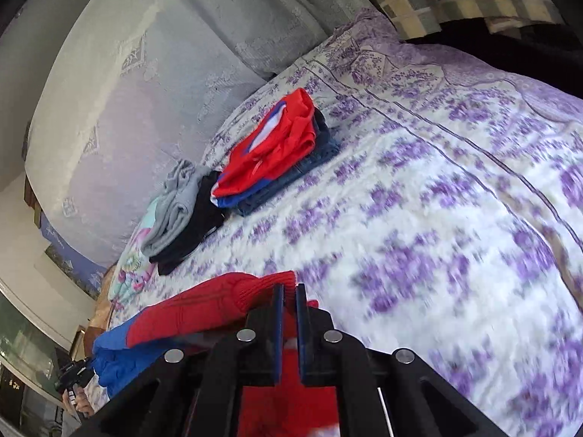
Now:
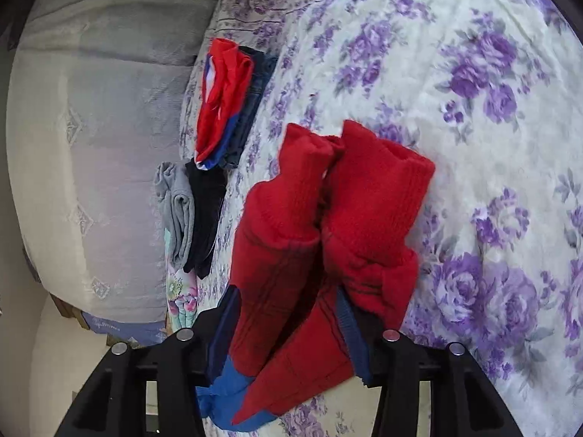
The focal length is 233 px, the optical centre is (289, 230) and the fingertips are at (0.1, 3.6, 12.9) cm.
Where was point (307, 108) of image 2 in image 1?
[324, 256]
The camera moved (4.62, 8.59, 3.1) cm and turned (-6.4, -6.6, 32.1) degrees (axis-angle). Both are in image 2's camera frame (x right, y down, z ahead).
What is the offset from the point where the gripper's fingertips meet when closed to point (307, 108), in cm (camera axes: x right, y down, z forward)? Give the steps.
In image 1: (324, 256)
Lens distortion: too large to triangulate
Estimated depth ≈ 19.3 cm
Right of the camera ≈ 1.7 cm
Down from the camera ≈ -11.3 cm
From the fingertips = (right, down, depth) - fingertips = (1.7, -11.3, 19.3) - (0.1, 3.6, 12.9) = (1.6, -14.9, 6.4) cm
Between the fingers? no
